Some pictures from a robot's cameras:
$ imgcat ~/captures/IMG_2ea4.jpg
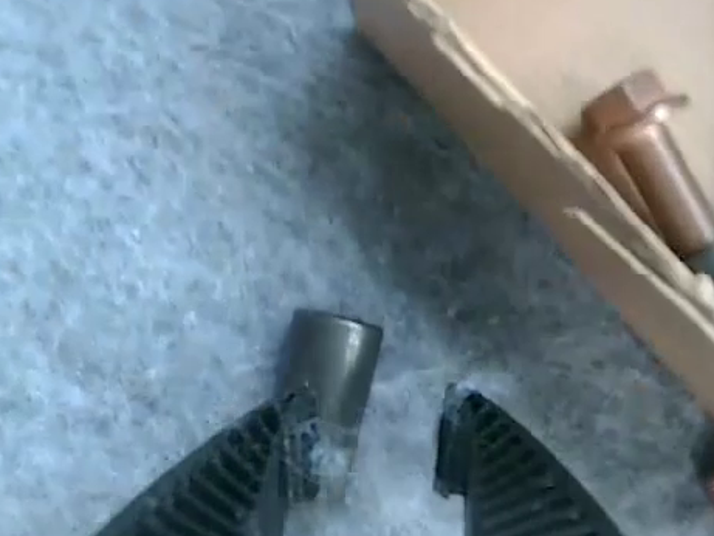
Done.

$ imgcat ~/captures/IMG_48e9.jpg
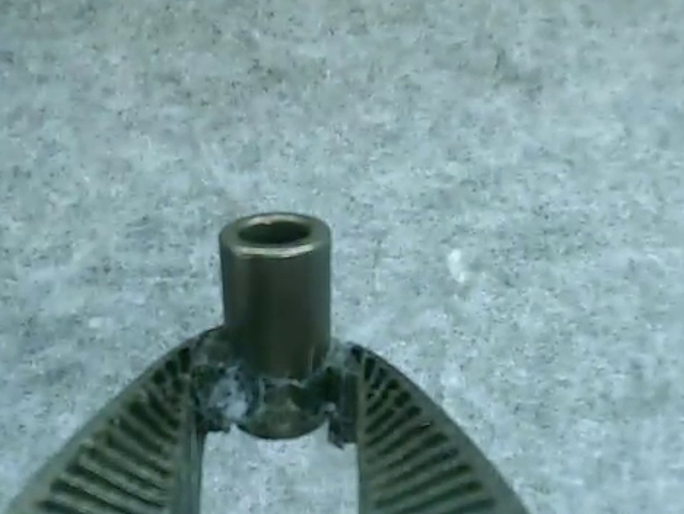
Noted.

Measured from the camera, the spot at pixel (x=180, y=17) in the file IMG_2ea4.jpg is 14.9 centimeters away.
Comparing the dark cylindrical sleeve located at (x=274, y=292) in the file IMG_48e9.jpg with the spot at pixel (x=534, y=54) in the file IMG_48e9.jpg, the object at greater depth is the spot at pixel (x=534, y=54) in the file IMG_48e9.jpg.
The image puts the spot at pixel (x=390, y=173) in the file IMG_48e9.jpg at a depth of 18.8 centimeters.
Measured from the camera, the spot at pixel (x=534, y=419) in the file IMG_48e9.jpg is 17.0 centimeters away.
